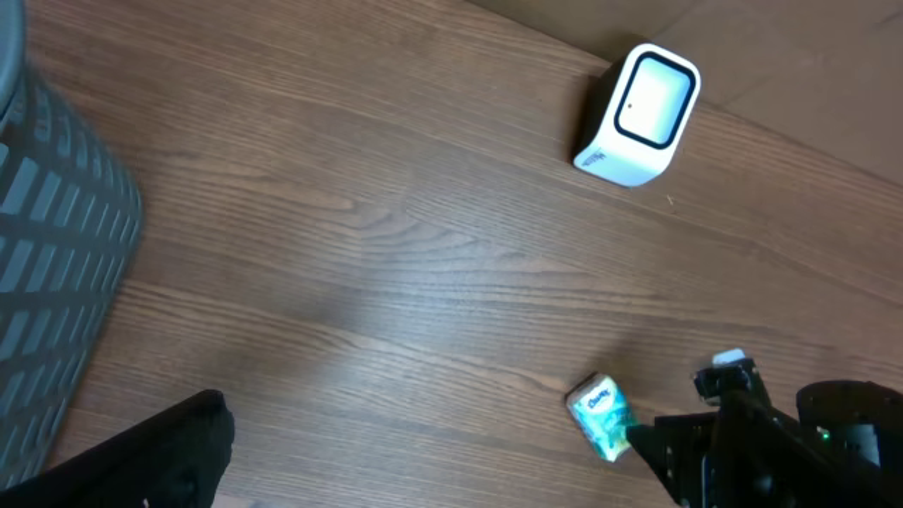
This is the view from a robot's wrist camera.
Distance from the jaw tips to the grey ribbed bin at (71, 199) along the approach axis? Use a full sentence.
Along where the gripper points, the separation between its tips and the grey ribbed bin at (71, 199) is 0.165 metres.
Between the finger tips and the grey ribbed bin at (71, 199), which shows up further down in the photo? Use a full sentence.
The finger tips are further down in the photo.
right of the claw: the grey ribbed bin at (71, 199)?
no
